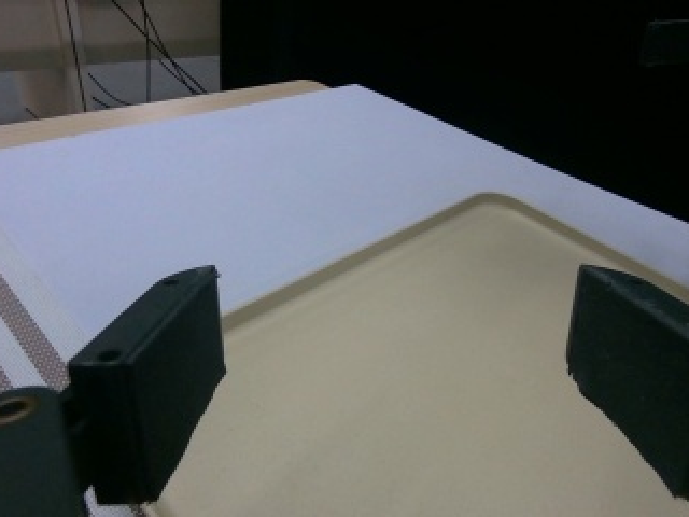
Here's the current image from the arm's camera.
**Tell me which of pixel (235, 354) and pixel (272, 160) sits nearer to the lens.**
pixel (235, 354)

**Camera-to-bare tray near (463, 268) range? Give it in centimeters. Leave out the unit.**
36.0

**Looking at this photo, what's the depth of pixel (18, 313)? Give it in centimeters. Leave out the unit.**
26.5

